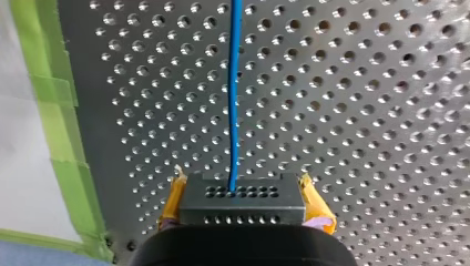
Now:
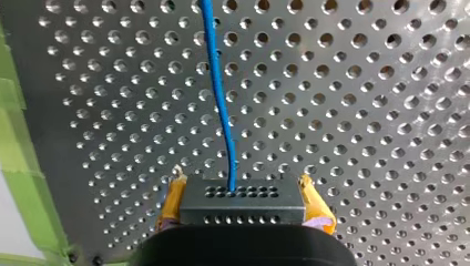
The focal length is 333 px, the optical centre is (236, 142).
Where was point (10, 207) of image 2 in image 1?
[55, 194]
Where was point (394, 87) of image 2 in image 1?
[408, 99]
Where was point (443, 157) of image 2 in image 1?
[452, 164]
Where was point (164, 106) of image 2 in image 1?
[201, 109]
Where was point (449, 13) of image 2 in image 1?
[460, 37]
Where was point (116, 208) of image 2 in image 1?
[152, 198]
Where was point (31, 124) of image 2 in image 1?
[82, 120]
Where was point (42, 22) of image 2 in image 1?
[100, 33]
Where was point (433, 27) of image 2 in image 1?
[446, 48]
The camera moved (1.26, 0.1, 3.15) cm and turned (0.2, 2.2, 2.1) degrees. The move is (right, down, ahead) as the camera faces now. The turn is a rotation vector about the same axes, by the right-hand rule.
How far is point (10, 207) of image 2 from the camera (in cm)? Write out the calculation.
Match in image 1: (55, 194)
Lens distortion: small
With the camera's turn undone = (55, 194) rotated by (-0.2, -2.2, -2.1) degrees = (40, 203)
Shift in x = 40 - 10 = 30 px
Pixels from centre = 40 - 236 = -196 px
Depth = (focal length * move right - pixels from centre * move ahead) / shift = (333 * 1.26 - (-196) * 3.15) / 30 = (419.58 - (-617.4)) / 30 = 1036.98 / 30 = 34.6 cm
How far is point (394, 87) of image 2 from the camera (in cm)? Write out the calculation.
Match in image 1: (408, 99)
Lens distortion: small
With the camera's turn undone = (408, 99) rotated by (-0.2, -2.2, -2.1) degrees = (390, 95)
Shift in y = 95 - 87 = 8 px, too small to triangulate
Estimated depth: about 22.0 cm
